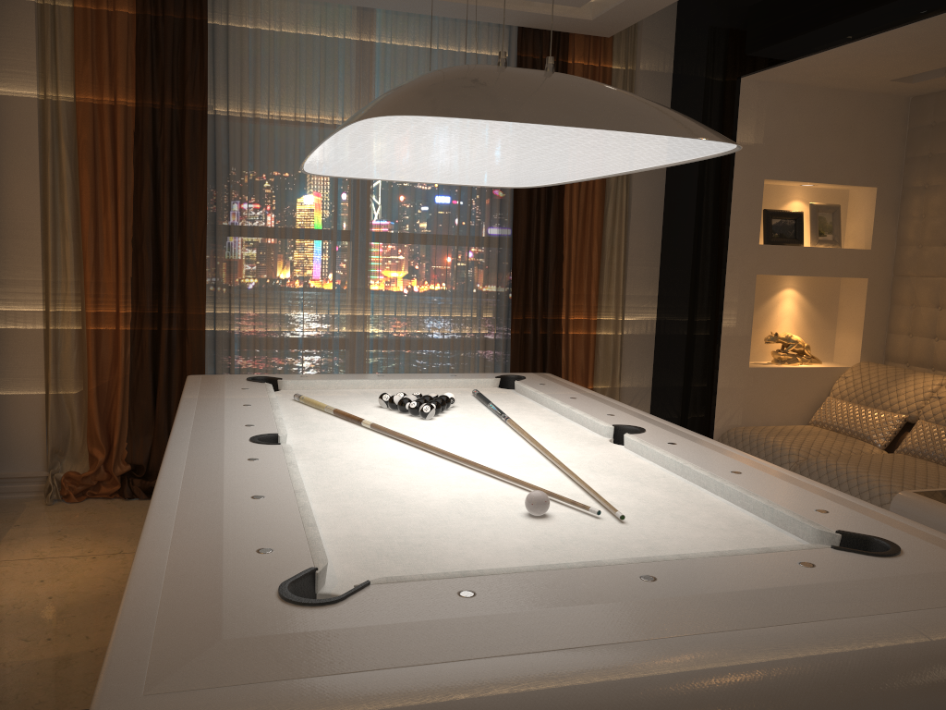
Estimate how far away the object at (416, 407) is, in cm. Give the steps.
Endpoints: (378, 401), (454, 402)
Real span ≈ 28.0 cm
Span in pixels = √((454 - 378)² + (402 - 401)²) = 76 px
Focal length ≈ 820 px
Distance from the camera = focal length · real span / span in pixels = 820 · 28.0 / 76 = 302.1 cm
